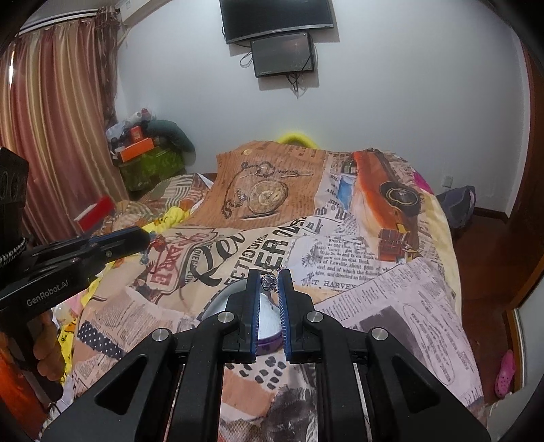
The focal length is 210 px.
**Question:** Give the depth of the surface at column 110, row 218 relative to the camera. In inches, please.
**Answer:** 34.3 in.

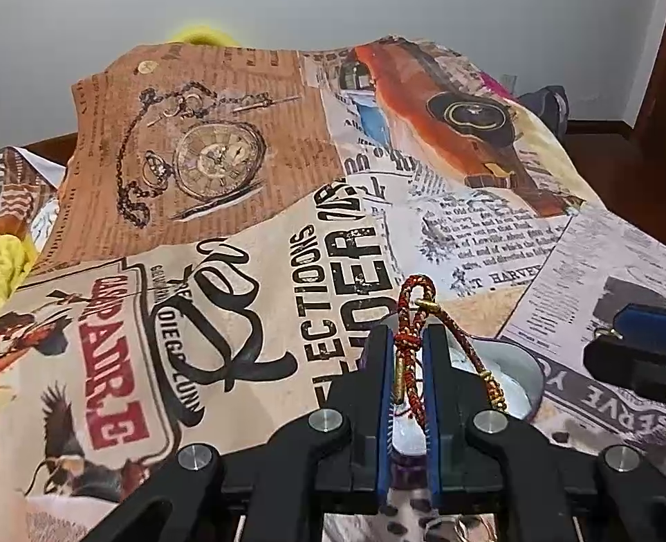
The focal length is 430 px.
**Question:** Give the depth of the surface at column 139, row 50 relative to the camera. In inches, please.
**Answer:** 24.4 in.

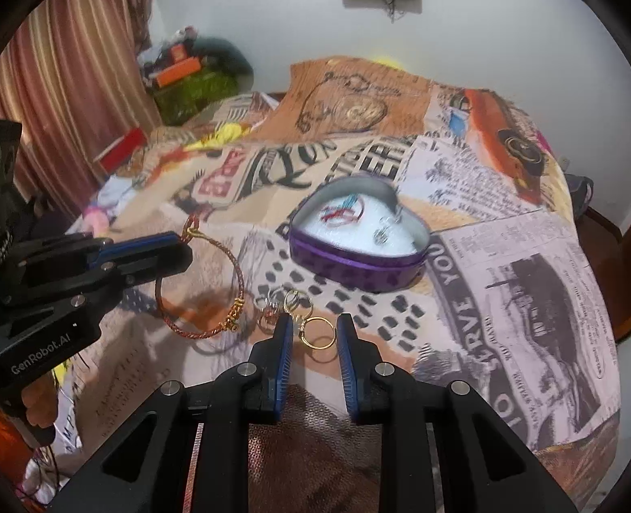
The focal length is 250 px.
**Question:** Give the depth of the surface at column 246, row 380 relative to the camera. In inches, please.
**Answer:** 2.8 in.

